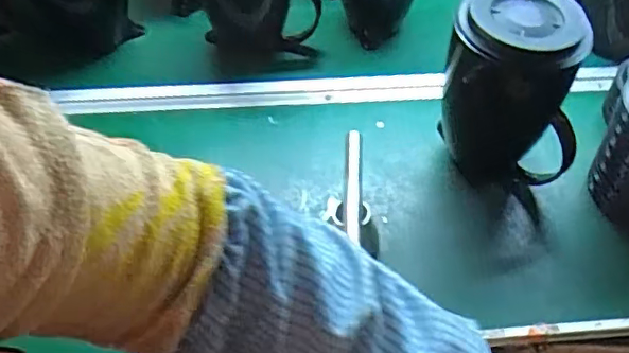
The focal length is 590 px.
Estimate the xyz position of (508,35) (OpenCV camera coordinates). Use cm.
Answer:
(17.8, -13.0, 53.3)

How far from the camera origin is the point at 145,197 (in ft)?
0.97

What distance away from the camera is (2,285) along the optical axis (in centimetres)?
24.5

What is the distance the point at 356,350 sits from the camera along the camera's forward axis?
0.35 m

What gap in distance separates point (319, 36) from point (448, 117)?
0.24 metres

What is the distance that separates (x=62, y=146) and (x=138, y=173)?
0.04 m

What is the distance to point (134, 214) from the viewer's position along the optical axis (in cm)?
28.9

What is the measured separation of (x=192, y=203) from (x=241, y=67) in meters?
0.60

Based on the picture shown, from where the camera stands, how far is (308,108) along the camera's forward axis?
29.47 inches

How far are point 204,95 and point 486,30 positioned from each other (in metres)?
0.37

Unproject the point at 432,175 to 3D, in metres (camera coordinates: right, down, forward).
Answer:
(0.140, -0.001, 0.696)

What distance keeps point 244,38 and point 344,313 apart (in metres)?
0.60

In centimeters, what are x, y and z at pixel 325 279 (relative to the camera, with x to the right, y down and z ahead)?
(0.7, 6.0, 34.8)

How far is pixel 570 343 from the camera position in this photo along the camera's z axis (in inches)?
22.50

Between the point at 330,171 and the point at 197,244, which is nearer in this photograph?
the point at 197,244

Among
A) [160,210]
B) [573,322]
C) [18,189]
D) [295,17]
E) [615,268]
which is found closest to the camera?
[18,189]

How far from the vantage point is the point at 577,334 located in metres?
0.56

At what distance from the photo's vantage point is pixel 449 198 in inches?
26.73

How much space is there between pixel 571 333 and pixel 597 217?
6.80 inches

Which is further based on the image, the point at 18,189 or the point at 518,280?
the point at 518,280

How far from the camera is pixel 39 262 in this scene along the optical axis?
252 mm

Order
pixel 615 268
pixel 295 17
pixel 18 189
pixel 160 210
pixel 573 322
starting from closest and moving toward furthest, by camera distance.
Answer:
pixel 18 189, pixel 160 210, pixel 573 322, pixel 615 268, pixel 295 17
